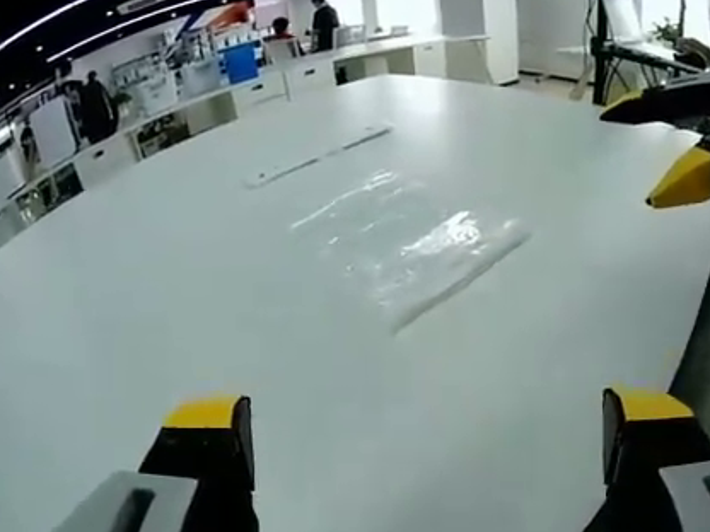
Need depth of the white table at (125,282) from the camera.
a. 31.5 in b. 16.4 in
b
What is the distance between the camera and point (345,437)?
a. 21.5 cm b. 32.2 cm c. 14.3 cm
a
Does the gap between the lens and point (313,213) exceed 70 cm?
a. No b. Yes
a
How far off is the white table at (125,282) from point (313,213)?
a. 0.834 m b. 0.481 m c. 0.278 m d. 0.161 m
c
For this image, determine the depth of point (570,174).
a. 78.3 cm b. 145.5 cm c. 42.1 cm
c
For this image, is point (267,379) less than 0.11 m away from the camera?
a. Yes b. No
b
